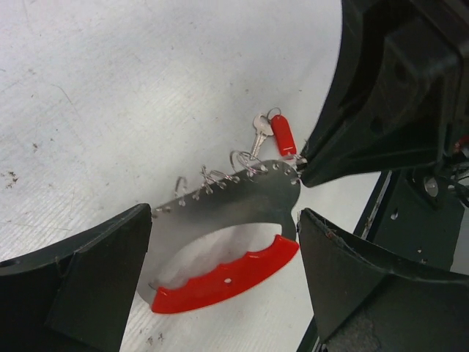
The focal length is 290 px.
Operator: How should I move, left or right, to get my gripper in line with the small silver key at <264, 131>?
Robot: right
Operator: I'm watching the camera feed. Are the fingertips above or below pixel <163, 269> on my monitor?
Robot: Above.
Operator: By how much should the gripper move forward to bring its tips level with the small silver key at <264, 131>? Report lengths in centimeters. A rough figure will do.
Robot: 14
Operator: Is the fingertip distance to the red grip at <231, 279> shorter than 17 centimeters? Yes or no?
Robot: Yes.
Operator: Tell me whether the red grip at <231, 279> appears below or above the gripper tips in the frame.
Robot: Below.
